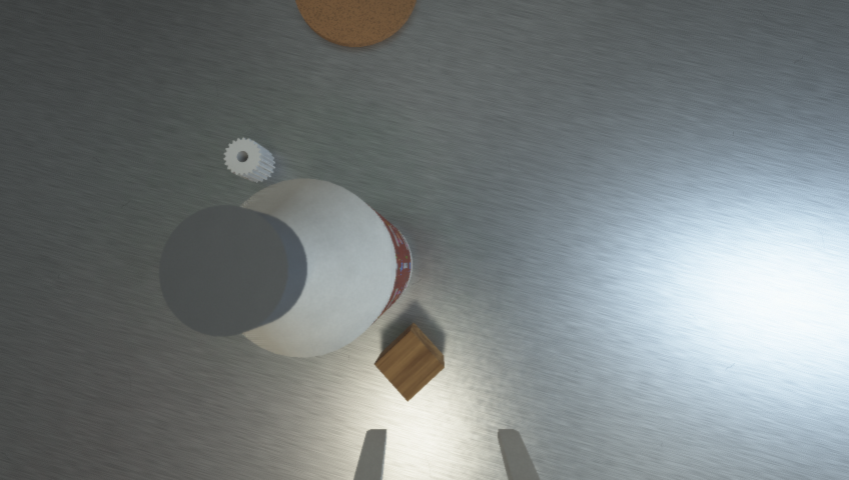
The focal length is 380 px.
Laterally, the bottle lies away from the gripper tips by 1.7 inches to the left.
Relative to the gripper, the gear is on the left.
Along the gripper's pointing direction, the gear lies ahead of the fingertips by 5.1 inches.
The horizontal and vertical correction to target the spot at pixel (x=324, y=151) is 2.8 inches to the left and 3.8 inches up.
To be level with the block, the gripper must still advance 3.1 inches.
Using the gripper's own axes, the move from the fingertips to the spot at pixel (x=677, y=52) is 6.5 inches to the right, 6.3 inches up and 6.3 inches forward.
